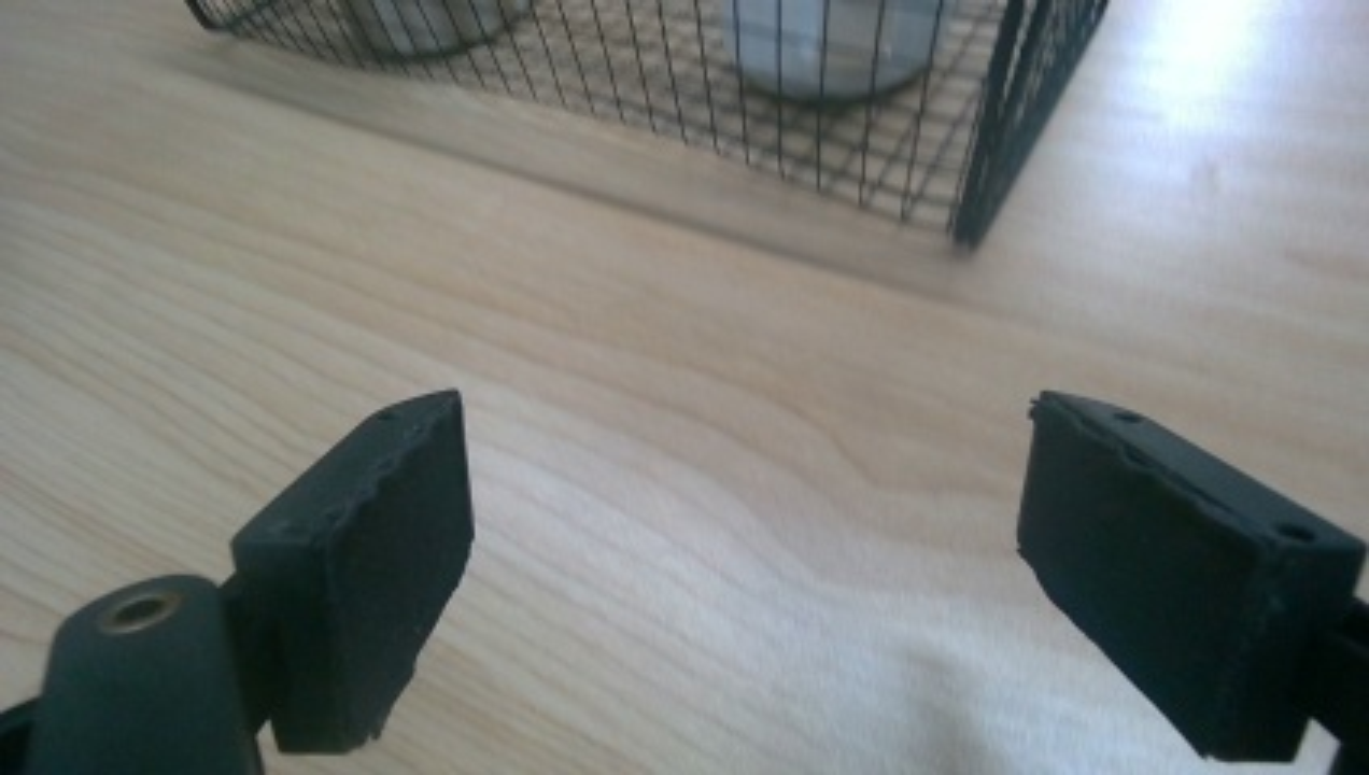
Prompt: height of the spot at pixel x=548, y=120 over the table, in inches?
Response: It's 0.0 in up.

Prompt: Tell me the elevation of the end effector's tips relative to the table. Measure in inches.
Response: I'd estimate 1.9 in.

